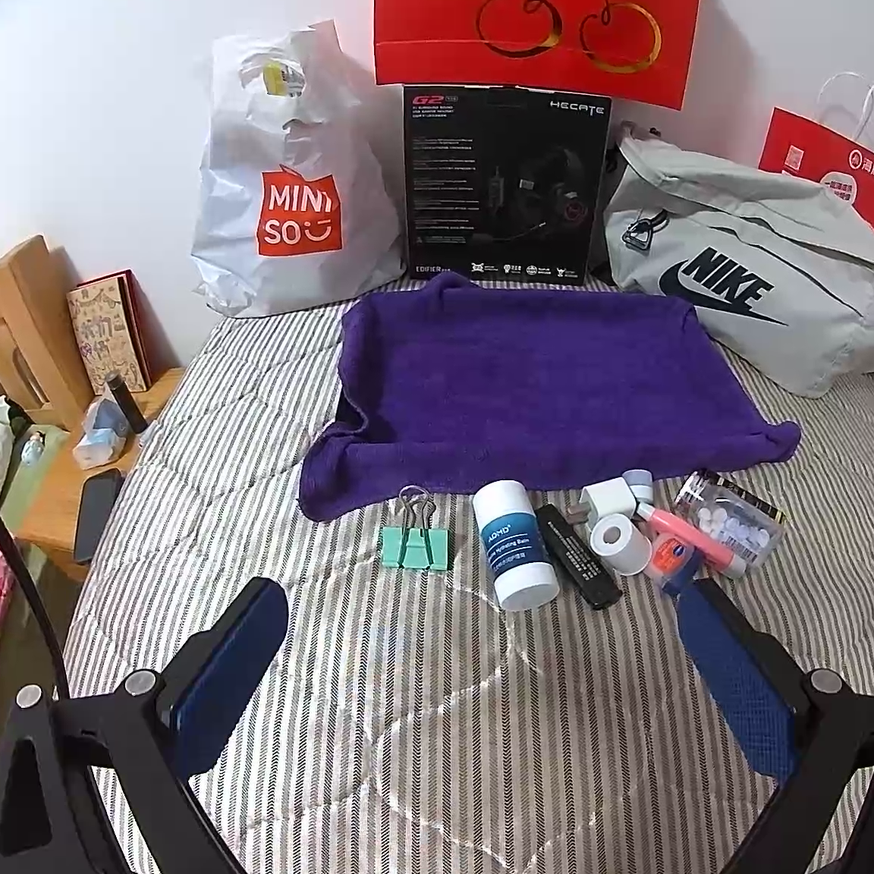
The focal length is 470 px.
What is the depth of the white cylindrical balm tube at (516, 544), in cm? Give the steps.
True size ~ 3.4 cm
Edge pixels: (484, 555), (541, 536)
Size in pixels = sqrt((541 - 484)**2 + (555 - 536)**2) = 60 px
Distance = focal length * true size / size in pixels = 470 * 3.4 / 60 = 26.6 cm
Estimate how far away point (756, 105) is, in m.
0.397
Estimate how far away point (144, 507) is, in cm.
30.1
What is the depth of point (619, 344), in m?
0.441
